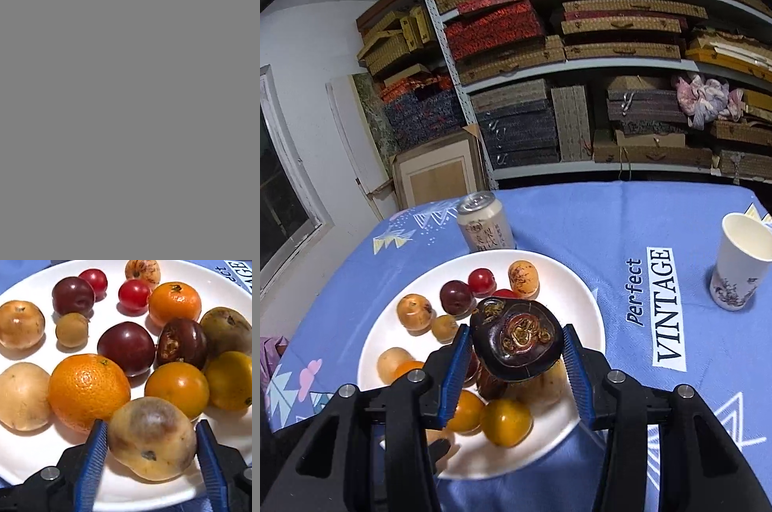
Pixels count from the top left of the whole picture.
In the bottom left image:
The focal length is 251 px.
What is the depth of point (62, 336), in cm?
18.6
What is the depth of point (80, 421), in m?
0.125
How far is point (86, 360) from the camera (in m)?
0.132
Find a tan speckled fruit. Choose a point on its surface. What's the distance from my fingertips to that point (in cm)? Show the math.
Where the fingertips would meet: pixel (148, 429), depth ≈ 13.1 cm
Tan speckled fruit: pixel (152, 439), depth ≈ 10.2 cm
Ahead = object depth − fingertip depth = 10.2 − 13.1 = -2.9 cm
Right of the fingertips ≈ 0.2 cm
Down from the fingertips ≈ -0.3 cm
Straight-line distance = √(ahead² + right² + down²) = √((-2.9)² + 0.2² + (-0.3)²) = 2.9 cm
